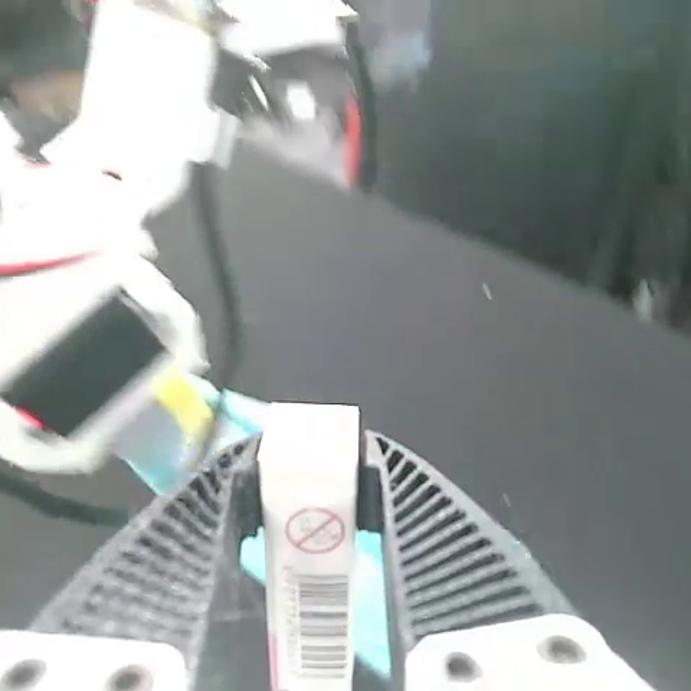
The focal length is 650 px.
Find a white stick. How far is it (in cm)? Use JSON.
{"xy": [311, 547], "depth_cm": 12.7}
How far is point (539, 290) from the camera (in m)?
0.498
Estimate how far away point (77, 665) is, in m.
0.073
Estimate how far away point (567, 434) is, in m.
0.403
